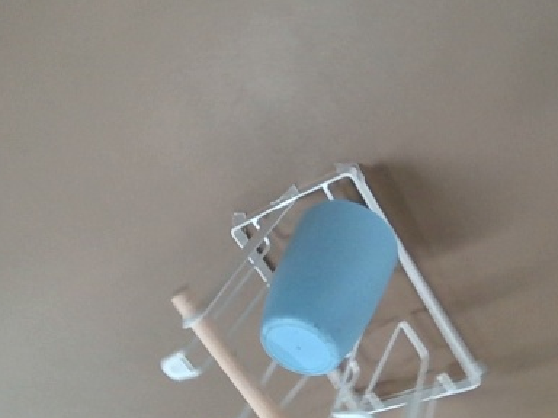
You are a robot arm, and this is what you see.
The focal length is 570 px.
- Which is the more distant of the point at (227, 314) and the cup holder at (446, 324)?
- That would be the point at (227, 314).
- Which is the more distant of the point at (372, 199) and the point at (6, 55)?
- That would be the point at (6, 55).
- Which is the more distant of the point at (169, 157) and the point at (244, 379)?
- That would be the point at (169, 157).
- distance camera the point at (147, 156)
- About 21 inches.
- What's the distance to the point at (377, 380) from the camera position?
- 21 inches.
